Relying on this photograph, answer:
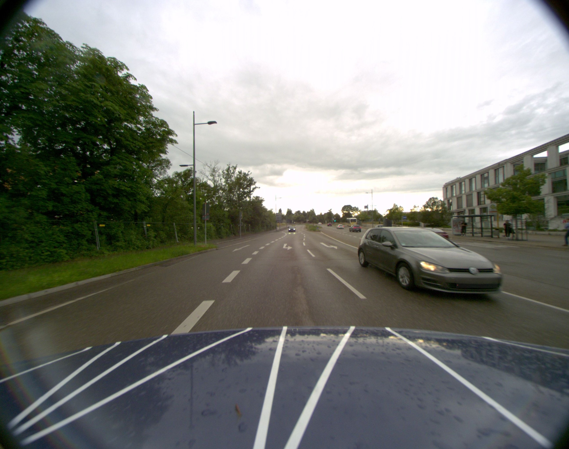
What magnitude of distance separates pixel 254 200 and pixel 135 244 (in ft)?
106

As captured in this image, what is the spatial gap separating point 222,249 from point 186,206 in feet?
23.4

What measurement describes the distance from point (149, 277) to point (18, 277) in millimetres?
3565

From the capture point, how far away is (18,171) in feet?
27.3

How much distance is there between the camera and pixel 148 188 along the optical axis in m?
14.9

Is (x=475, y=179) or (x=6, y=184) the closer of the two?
(x=6, y=184)

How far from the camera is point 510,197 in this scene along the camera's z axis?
685 inches

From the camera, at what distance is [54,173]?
10737mm

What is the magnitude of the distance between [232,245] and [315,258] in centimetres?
1073

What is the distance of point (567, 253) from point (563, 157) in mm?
44441

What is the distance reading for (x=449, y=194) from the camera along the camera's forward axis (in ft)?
201

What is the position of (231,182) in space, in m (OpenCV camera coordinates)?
(-10.21, -8.43, 37.75)

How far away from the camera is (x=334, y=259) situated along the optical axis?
9.73 metres

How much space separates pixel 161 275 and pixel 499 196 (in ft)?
85.5

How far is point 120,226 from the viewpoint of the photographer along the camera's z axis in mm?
12947

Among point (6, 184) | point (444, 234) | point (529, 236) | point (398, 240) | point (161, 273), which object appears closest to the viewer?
point (398, 240)

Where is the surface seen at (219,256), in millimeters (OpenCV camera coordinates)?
(-3917, 1786, 11842)

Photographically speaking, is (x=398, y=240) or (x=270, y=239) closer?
(x=398, y=240)

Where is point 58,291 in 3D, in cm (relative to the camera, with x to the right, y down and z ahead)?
(-623, 179, 548)

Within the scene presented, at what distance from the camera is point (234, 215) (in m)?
31.8

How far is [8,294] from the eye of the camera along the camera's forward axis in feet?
16.4

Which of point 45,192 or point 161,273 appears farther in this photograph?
point 45,192

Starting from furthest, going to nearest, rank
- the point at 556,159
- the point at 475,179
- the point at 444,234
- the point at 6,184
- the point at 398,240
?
the point at 475,179
the point at 556,159
the point at 444,234
the point at 6,184
the point at 398,240
